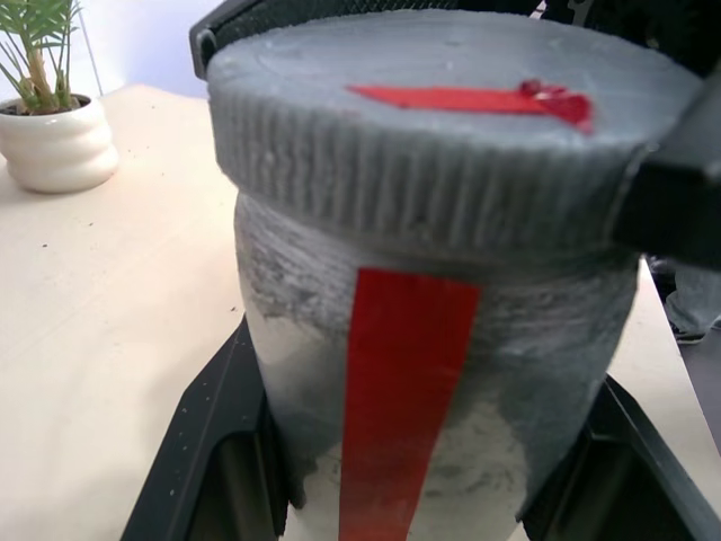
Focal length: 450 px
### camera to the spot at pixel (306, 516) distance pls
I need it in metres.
roughly 0.068m

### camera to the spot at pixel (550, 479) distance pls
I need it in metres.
roughly 0.062m

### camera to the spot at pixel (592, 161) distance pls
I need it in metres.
roughly 0.044m

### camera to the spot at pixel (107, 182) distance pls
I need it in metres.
roughly 0.466m

